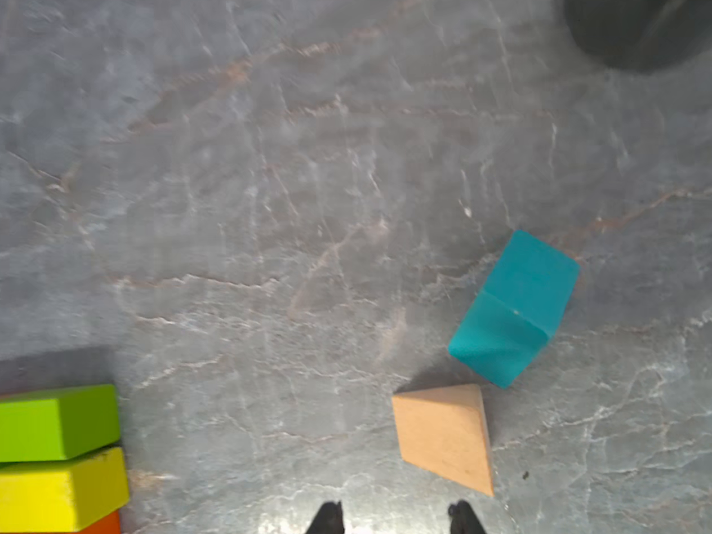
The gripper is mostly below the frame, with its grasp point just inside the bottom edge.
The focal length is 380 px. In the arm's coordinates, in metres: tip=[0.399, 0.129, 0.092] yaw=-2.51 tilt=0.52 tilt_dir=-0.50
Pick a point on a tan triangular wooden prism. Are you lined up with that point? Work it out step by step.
Tan triangular wooden prism: pixel (442, 432)
Spot straight below the gripper: (428, 443)
Gap right in the picture ~ 0.006 m
Gap up in the picture ~ 0.005 m
Picture right, in the arm's axes = (cos(yaw), sin(yaw)) = (cos(-2.51), sin(-2.51)) = (-0.807, -0.590)
Picture up, in the arm's axes = (-sin(yaw), cos(yaw)) = (0.590, -0.807)
Move = gap right * picture right + gap up * picture up = 0.006 * (-0.807, -0.590) + 0.005 * (0.590, -0.807) = (-0.002, -0.008) m
New position = tip + move = (0.399, 0.129) + (-0.002, -0.008) = (0.397, 0.121) m
Distance to move = sqrt((-0.002)**2 + (-0.008)**2) = 0.008 m
Lined up (within 0.02 m)? 0.008 < 0.02, so yes
